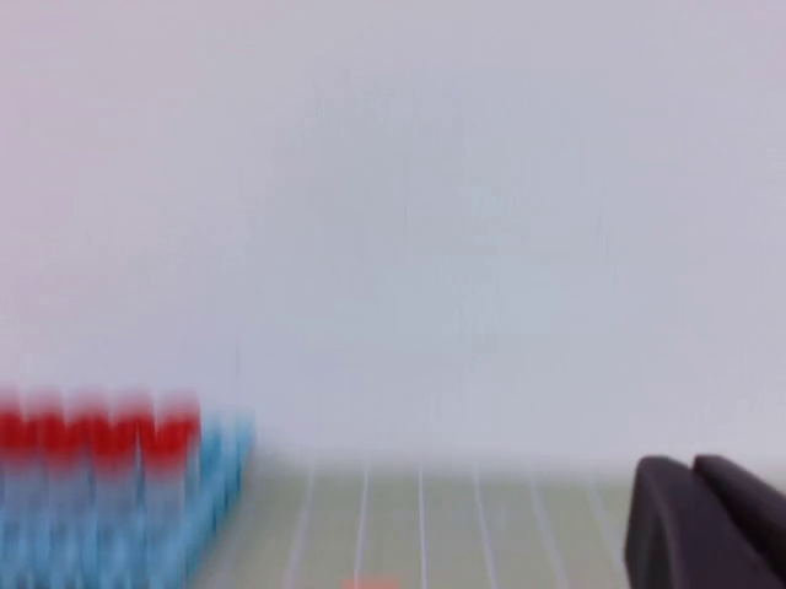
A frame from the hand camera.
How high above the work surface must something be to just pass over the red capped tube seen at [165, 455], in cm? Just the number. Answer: 6.5
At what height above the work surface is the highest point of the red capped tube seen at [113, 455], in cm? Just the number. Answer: 6.9
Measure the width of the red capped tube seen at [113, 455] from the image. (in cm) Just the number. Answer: 2.8
